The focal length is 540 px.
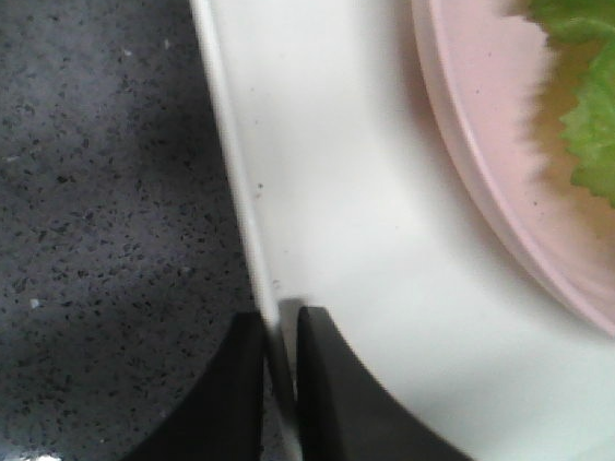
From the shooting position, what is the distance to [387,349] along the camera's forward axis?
121mm

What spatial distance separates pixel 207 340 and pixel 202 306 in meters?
0.014

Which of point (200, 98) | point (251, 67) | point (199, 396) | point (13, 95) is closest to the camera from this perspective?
point (199, 396)

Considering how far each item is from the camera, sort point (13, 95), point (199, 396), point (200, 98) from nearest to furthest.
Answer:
point (199, 396) < point (13, 95) < point (200, 98)

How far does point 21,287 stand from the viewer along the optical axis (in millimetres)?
169

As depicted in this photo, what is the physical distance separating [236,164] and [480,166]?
53 millimetres

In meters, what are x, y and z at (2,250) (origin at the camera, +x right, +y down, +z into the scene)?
(-0.097, 0.007, 0.167)

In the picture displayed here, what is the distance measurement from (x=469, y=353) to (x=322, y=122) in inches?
2.45

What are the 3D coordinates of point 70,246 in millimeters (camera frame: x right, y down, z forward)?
(-79, 5, 175)

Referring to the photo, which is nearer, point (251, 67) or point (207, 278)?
point (251, 67)

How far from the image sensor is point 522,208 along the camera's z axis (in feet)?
0.401

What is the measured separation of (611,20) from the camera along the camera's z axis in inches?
4.89

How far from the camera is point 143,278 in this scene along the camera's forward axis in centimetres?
18.0

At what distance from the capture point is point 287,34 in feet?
0.367

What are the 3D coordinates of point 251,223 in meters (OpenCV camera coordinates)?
(-0.012, -0.001, 0.114)

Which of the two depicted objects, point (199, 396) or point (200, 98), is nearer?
point (199, 396)

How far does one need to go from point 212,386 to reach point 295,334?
1.40 inches

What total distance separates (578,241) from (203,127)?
122 mm

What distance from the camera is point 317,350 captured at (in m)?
0.096

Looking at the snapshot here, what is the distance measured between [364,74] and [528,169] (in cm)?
4.3

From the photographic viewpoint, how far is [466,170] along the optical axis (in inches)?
4.60

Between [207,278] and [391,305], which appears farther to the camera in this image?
[207,278]

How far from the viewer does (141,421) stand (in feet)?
0.612
